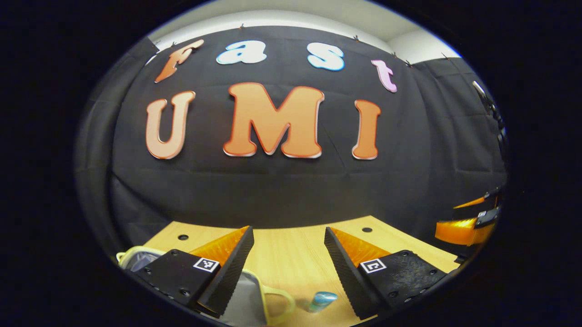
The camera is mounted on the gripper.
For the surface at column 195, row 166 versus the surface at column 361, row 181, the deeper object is the surface at column 361, row 181.
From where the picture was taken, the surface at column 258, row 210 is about sixty-two centimetres away.
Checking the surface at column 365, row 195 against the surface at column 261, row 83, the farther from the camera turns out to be the surface at column 365, row 195.
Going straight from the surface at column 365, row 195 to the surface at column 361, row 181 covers eleven centimetres.
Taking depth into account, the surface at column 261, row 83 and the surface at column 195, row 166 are forty-seven centimetres apart.
